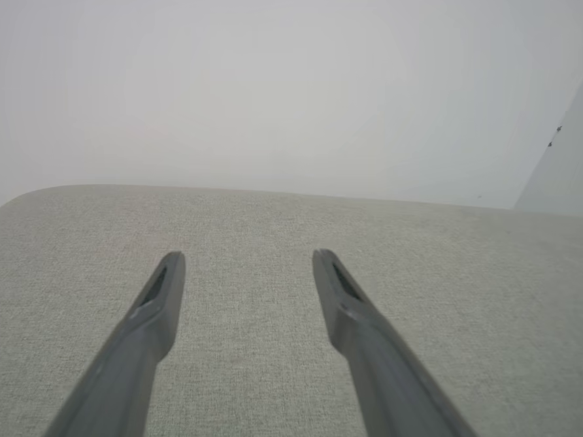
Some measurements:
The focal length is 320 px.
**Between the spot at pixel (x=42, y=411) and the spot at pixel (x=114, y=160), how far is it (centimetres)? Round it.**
50 centimetres

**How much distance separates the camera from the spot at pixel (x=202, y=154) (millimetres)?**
619 millimetres

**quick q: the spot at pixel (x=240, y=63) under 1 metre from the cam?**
yep

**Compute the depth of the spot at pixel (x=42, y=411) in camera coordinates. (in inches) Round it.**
7 inches

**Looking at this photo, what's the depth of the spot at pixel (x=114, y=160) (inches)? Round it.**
23 inches

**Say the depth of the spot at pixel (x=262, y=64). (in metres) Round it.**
0.56 metres

